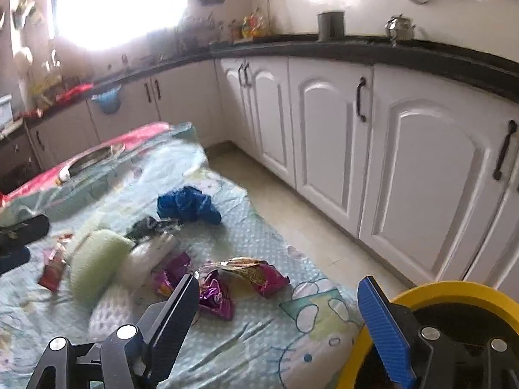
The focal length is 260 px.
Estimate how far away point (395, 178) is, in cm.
64.5
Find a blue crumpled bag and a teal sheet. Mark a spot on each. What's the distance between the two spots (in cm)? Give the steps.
Blue crumpled bag: at (187, 203), depth ≈ 30.2 cm
Teal sheet: at (238, 360), depth ≈ 17.2 cm
Gap in the image plane ≈ 14.6 cm
Depth gap = 30.2 - 17.2 = 13.0 cm
Straight-line distance = √(gap in the image plane² + depth gap²) = √(14.6² + 13.0²) = 19.5 cm
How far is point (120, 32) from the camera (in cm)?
135.5
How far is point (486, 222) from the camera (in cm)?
43.6
